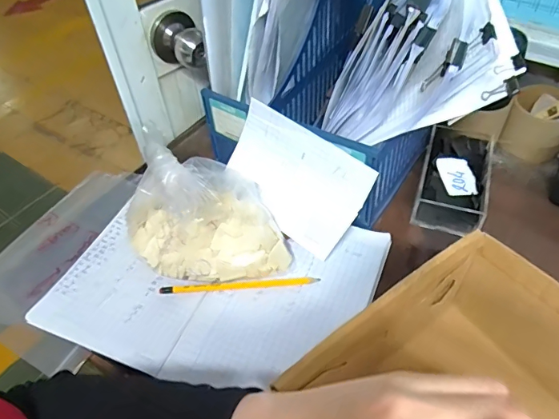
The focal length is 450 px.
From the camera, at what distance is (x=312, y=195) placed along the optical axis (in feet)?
1.731

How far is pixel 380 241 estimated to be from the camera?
1.737ft

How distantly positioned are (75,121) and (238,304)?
161.4 centimetres

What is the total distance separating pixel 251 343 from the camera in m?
0.460

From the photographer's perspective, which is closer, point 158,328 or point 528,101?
point 158,328

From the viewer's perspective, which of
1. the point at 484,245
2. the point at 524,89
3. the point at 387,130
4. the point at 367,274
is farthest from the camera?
the point at 524,89

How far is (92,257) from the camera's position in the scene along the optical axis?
0.553 m

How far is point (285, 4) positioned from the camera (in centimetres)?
48.5

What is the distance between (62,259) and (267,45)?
35.8 centimetres

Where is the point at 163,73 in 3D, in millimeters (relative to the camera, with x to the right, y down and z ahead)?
(-174, -206, 678)

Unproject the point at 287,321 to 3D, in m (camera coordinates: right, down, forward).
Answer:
(0.008, 0.118, 0.473)

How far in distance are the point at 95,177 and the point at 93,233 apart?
10.7cm

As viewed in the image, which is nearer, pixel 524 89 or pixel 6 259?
pixel 6 259

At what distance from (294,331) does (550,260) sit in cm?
30.5

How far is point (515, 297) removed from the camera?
1.329 ft

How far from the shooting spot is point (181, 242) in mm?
502

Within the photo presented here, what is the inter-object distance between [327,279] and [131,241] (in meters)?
0.236

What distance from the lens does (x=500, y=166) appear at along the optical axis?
0.621m

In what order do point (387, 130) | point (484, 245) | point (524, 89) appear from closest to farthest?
point (484, 245) → point (387, 130) → point (524, 89)

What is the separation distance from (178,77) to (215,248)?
1.094 feet

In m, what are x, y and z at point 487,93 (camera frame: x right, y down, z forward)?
(0.202, -0.113, 0.438)

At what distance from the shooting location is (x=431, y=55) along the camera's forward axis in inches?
17.11

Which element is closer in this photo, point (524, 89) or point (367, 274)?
point (367, 274)
